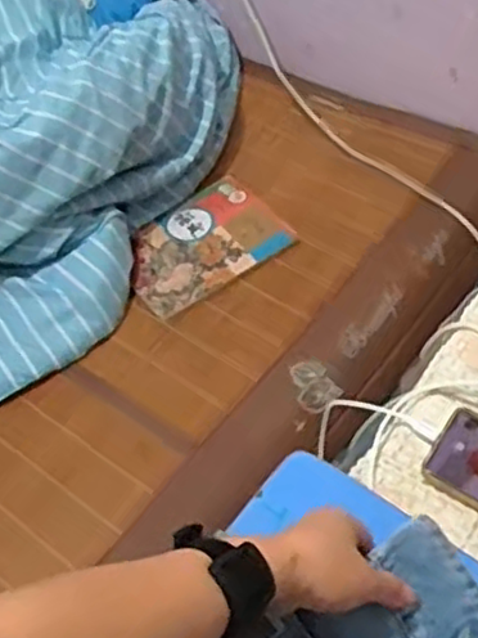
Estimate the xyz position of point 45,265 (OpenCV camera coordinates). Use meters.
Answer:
(-0.281, -0.078, 1.181)

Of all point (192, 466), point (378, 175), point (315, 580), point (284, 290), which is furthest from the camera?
point (378, 175)

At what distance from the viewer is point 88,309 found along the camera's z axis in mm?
1172

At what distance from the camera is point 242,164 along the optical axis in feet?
4.578

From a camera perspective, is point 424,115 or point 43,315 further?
point 424,115

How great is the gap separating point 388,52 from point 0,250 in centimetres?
73.4

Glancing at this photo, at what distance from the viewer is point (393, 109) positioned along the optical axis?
1.465 meters

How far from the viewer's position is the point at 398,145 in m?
1.390

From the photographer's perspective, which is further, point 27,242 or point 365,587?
point 27,242

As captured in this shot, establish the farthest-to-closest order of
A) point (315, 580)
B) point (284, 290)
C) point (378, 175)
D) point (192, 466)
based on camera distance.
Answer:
1. point (378, 175)
2. point (284, 290)
3. point (192, 466)
4. point (315, 580)

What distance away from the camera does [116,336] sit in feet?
3.843

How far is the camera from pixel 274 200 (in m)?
1.329

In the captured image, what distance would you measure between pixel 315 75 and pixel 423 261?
44.2 centimetres

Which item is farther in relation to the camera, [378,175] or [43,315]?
[378,175]

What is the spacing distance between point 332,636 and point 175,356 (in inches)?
25.31

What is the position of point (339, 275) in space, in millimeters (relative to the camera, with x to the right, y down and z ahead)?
(145, -64, 1210)

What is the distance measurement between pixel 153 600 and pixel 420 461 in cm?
35.6

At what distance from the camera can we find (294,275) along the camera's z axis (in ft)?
3.991

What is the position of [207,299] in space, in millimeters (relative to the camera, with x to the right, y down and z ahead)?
(-47, -30, 1206)

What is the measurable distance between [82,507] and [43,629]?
0.740 metres

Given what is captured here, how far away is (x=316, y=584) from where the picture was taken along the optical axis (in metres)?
0.487

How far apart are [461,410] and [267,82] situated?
908 millimetres

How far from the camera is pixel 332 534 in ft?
1.735
